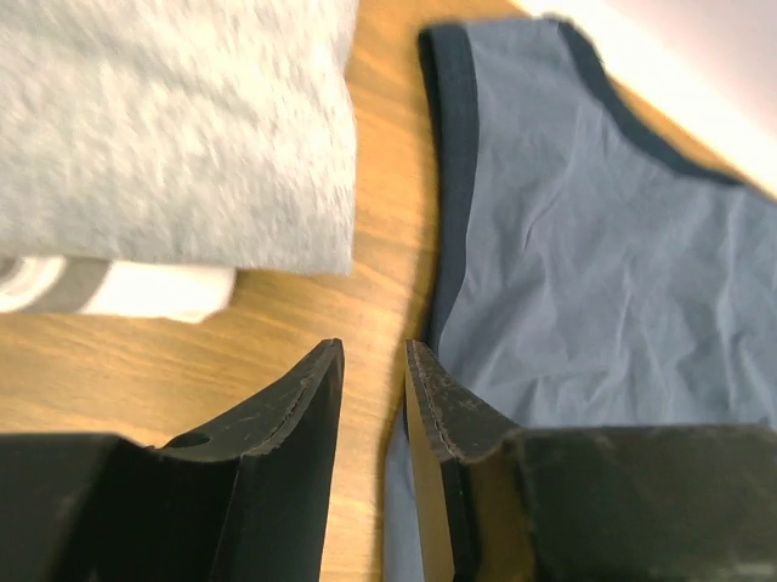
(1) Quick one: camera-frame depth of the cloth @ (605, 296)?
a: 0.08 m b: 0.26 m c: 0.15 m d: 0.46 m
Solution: b
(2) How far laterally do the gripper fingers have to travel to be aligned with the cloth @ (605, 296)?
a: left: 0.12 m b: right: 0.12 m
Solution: b
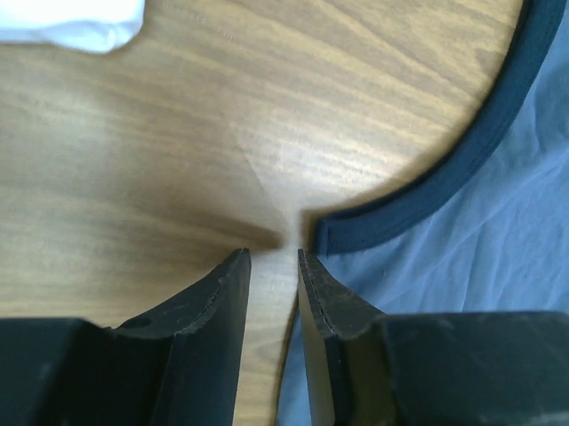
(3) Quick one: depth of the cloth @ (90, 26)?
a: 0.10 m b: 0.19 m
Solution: a
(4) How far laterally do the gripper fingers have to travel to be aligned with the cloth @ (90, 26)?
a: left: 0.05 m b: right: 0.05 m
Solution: a
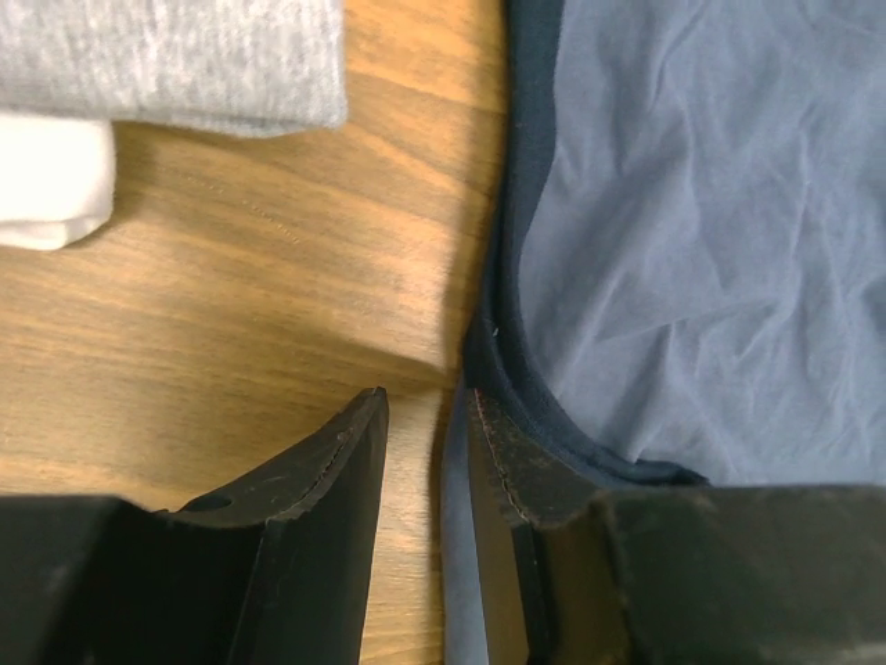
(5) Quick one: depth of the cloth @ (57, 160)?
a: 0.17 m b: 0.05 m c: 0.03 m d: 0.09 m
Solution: d
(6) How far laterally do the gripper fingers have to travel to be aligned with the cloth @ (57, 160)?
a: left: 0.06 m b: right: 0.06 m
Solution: a
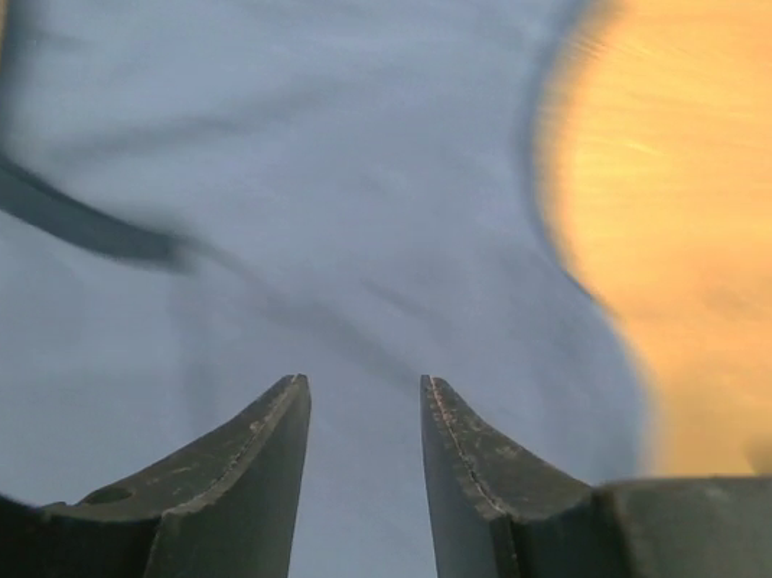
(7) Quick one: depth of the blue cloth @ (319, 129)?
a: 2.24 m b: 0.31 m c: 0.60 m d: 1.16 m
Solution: b
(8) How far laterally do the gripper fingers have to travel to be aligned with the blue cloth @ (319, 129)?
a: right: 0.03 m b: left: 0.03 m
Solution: b
